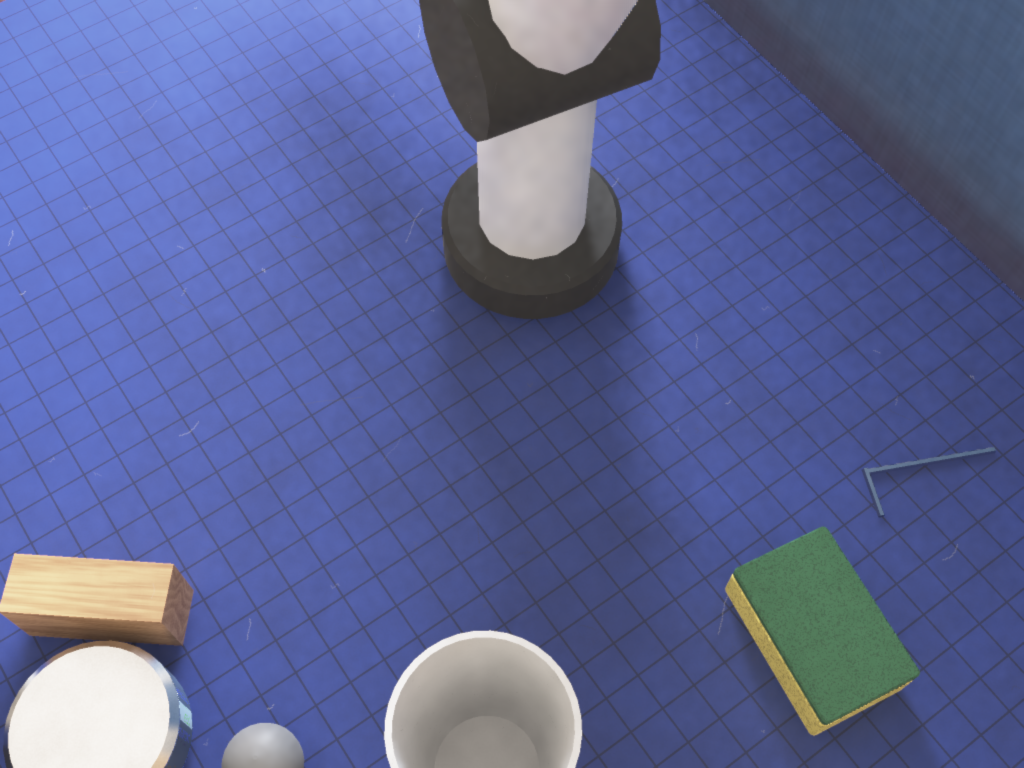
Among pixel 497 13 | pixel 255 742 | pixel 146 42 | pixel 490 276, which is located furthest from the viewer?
pixel 146 42

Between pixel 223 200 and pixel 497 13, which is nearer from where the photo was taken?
pixel 497 13

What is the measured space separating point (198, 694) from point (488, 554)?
169 millimetres

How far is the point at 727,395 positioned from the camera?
0.691 metres

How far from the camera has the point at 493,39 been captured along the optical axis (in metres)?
0.526

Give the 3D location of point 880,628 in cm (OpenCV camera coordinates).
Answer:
(18.7, 12.4, 59.3)

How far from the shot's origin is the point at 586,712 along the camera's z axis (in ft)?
1.982

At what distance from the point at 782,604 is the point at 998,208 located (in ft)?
1.076

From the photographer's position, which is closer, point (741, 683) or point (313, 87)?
point (741, 683)

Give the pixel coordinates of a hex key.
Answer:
(915,464)

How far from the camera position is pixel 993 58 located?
2.277ft

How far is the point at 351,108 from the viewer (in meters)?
0.792

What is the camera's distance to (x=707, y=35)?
82.4cm

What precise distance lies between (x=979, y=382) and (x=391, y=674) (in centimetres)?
38.4

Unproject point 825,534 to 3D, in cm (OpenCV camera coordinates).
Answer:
(16.6, 7.9, 61.6)

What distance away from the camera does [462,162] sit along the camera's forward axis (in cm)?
77.1

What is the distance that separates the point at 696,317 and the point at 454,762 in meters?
0.300

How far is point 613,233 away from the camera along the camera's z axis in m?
0.702
